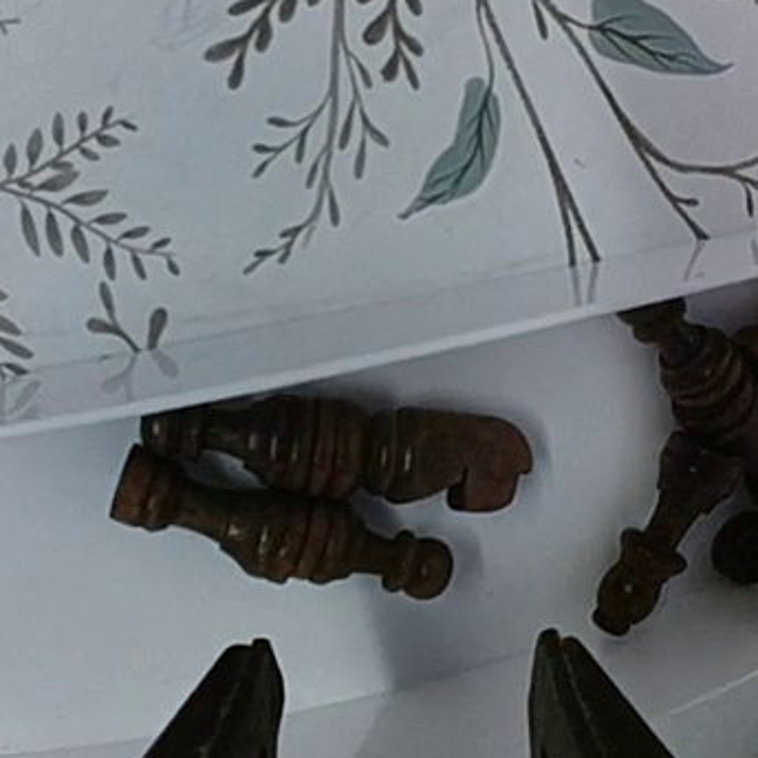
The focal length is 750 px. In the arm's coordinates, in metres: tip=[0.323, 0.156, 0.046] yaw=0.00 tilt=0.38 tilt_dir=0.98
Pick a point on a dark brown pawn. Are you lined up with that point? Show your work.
Dark brown pawn: pixel (283, 536)
Where the gripper would land: (362, 575)
Gap right in the picture ≈ -0.013 m
Gap up in the picture ≈ 0.010 m
Picture right, in the arm's axes = (cos(yaw), sin(yaw)) = (cos(0.00), sin(0.00)) = (1.000, 0.000)
Picture up, in the arm's axes = (-sin(yaw), cos(yaw)) = (0.000, 1.000)
Move = gap right × picture right + gap up × picture up = -0.013 × (1.000, 0.000) + 0.010 × (0.000, 1.000) = (-0.013, 0.010) m
Target = tip + move = (0.323, 0.156) + (-0.013, 0.010) = (0.310, 0.166) m
Length of the move = √((-0.013)² + 0.010²) = 0.016 m
Lined up (within 0.02 m)? 0.016 < 0.02, so yes
